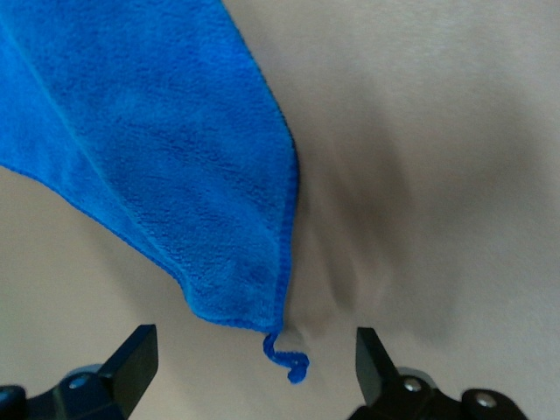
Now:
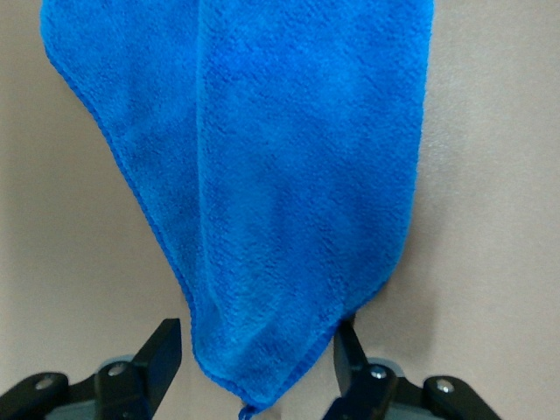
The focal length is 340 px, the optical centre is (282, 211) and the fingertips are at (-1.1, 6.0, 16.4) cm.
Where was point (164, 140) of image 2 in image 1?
[84, 167]
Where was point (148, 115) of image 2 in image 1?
[65, 157]
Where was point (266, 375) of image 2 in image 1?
[257, 301]
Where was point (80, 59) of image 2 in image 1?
[1, 145]
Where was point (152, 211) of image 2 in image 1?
[110, 224]
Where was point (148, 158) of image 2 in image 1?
[85, 188]
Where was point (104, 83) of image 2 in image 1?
[27, 152]
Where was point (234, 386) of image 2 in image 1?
[242, 322]
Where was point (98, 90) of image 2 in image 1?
[26, 160]
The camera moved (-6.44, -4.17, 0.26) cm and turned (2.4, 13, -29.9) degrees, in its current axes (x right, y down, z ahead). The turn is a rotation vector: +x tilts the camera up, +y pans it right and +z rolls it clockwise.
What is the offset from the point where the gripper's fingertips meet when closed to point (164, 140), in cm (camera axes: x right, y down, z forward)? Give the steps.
In image 1: (84, 167)
Lens distortion: small
With the camera's turn undone = (84, 167) rotated by (-2.4, -13, 29.9) degrees = (26, 46)
Disparity in x = 26 - 164 = -138 px
Pixels from centre = 26 - 282 = -256 px
Depth = (focal length * move right - pixels from centre * move ahead) / disparity = (340 * (-6.44) - (-256) * 0.26) / (-138) = (-2189.6 - (-66.56)) / (-138) = -2123.04 / (-138) = 15.4 cm
Right of the camera = (x - centre x) * depth / focal length = (164 - 282) * 15.4 / 340 = -5.3 cm
Down from the camera = (y - centre y) * depth / focal length = (140 - 211) * 15.4 / 340 = -3.2 cm
From the fingertips = (right, down, depth) - fingertips = (-5.3, -3.2, 15.4) - (-1.1, 6.0, 16.4) = (-4.2, -9.2, -1.0) cm
Would closing now pinch that exact spot? no
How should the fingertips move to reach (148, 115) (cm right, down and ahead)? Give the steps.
In image 1: (65, 157)
Lens distortion: small
With the camera's turn undone = (65, 157) rotated by (-2.4, -13, 29.9) degrees = (11, 24)
Disparity in x = 11 - 148 = -137 px
Pixels from centre = 11 - 282 = -271 px
Depth = (focal length * move right - pixels from centre * move ahead) / disparity = (340 * (-6.44) - (-271) * 0.26) / (-137) = (-2189.6 - (-70.46)) / (-137) = -2119.14 / (-137) = 15.5 cm
Right of the camera = (x - centre x) * depth / focal length = (148 - 282) * 15.5 / 340 = -6.1 cm
Down from the camera = (y - centre y) * depth / focal length = (115 - 211) * 15.5 / 340 = -4.4 cm
From the fingertips = (right, down, depth) - fingertips = (-6.1, -4.4, 15.5) - (-1.1, 6.0, 16.4) = (-5.0, -10.4, -0.9) cm
Would closing now pinch that exact spot? no
